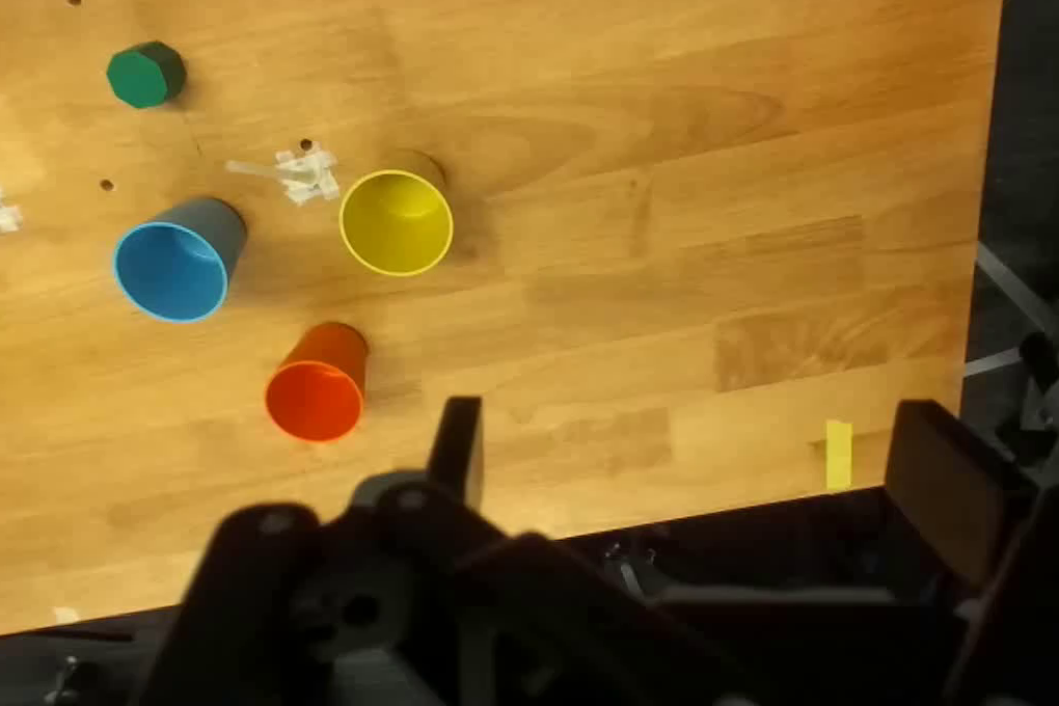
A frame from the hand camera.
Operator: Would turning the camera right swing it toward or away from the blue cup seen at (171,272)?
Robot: Away from
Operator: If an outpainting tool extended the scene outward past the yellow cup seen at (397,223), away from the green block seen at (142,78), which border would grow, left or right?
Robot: Right
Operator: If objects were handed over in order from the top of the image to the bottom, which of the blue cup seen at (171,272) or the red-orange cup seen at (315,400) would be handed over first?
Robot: The blue cup
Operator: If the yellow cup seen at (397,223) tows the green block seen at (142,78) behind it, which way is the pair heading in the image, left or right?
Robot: Right
